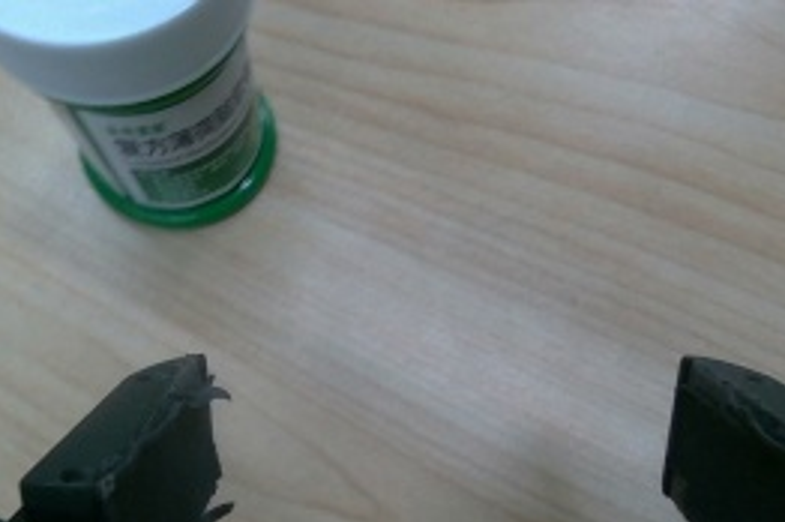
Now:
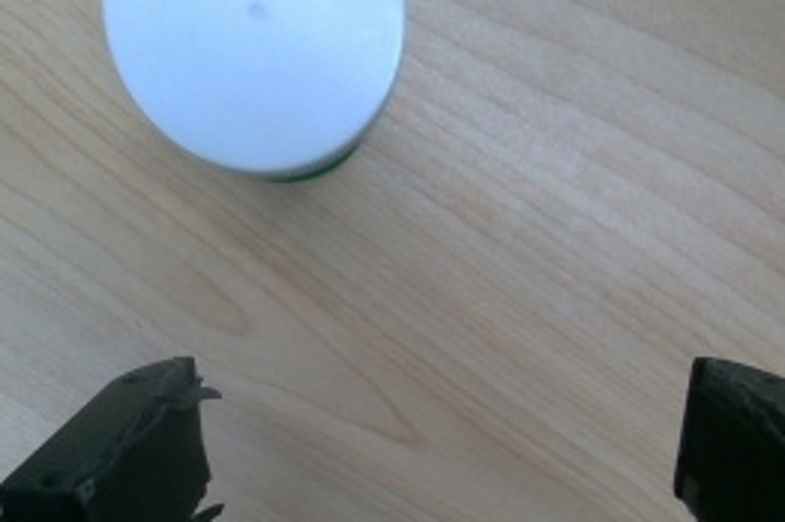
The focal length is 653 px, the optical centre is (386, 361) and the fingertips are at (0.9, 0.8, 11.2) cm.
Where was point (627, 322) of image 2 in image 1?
[607, 330]
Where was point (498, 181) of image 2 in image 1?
[416, 201]
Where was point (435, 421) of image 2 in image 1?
[401, 484]
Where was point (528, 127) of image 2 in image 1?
[431, 146]
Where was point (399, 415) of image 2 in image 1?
[354, 483]
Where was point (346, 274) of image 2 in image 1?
[264, 319]
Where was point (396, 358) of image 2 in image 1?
[339, 410]
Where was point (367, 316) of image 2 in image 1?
[295, 364]
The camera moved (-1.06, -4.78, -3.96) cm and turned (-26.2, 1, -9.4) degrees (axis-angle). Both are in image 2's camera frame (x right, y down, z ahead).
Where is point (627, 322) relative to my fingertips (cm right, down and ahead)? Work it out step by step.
Same point in image 1: (607, 330)
Lens distortion: small
Without the rotation = (607, 330) rotated by (26.2, -1, 9.4) degrees = (650, 47)
Disparity in y = 47 - 322 = -275 px
Pixels from centre = 47 - 361 = -314 px
Depth = (focal length × move down - pixels from centre × move ahead) / disparity = (653 × (-4.78) - (-314) × (-3.96)) / (-275) = (-3121.34 - 1243.44) / (-275) = -4364.78 / (-275) = 15.9 cm
Right of the camera = (x - centre x) × depth / focal length = (627 - 386) × 15.9 / 653 = 5.9 cm
Down from the camera = (y - centre y) × depth / focal length = (322 - 361) × 15.9 / 653 = -0.9 cm
Offset = (right, down, depth) - fingertips = (5.9, -0.9, 15.9) - (0.9, 0.8, 11.2) = (5.0, -1.7, 4.7) cm
Would the fingertips close on that exact spot? no
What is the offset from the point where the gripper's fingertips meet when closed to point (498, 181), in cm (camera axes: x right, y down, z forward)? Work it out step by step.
Same point in image 1: (416, 201)
Lens distortion: small
Without the rotation = (416, 201) rotated by (26.2, -1, 9.4) degrees = (472, -175)
Disparity in y = -175 - 181 = -356 px
Pixels from centre = -175 - 361 = -536 px
Depth = (focal length × move down - pixels from centre × move ahead) / disparity = (653 × (-4.78) - (-536) × (-3.96)) / (-356) = (-3121.34 - 2122.56) / (-356) = -5243.9 / (-356) = 14.7 cm
Right of the camera = (x - centre x) × depth / focal length = (498 - 386) × 14.7 / 653 = 2.5 cm
Down from the camera = (y - centre y) × depth / focal length = (181 - 361) × 14.7 / 653 = -4.1 cm
Offset = (right, down, depth) - fingertips = (2.5, -4.1, 14.7) - (0.9, 0.8, 11.2) = (1.6, -4.9, 3.5) cm
Would the fingertips close on that exact spot? no
